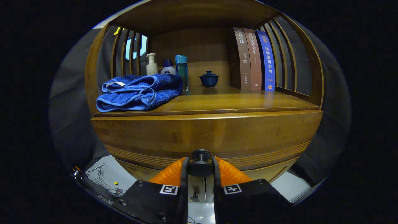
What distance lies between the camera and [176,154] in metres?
0.14

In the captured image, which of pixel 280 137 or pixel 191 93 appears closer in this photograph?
pixel 280 137

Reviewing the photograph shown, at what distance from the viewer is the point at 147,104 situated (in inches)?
5.55

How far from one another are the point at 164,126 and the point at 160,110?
0.097 feet

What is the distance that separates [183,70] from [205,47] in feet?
0.69

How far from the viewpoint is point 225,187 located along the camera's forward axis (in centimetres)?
5.9

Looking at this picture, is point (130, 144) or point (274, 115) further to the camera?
point (130, 144)

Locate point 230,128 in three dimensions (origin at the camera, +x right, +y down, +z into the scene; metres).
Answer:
(0.039, 0.023, 0.125)

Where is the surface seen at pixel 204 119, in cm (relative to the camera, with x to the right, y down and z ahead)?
(0.6, 1.1, 12.3)

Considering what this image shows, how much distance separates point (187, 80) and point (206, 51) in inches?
8.21

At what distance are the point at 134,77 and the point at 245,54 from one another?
1.108ft

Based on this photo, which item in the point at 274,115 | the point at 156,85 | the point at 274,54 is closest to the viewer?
the point at 274,115

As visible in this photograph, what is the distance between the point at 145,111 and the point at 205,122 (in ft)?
0.31

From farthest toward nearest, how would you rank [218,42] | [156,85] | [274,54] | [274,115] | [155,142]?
[218,42] → [274,54] → [156,85] → [155,142] → [274,115]

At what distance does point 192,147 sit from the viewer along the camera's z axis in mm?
138

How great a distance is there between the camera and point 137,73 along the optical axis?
34.7 centimetres

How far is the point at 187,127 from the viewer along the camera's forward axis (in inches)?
5.07

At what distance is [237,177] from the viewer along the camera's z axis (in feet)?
0.26

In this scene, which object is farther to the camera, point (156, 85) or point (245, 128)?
point (156, 85)

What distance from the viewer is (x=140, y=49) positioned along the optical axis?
1.131 feet

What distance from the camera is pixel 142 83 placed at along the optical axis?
173 mm

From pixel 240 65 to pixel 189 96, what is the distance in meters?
0.20

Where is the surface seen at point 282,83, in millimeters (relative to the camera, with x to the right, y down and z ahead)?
(274, -114, 253)
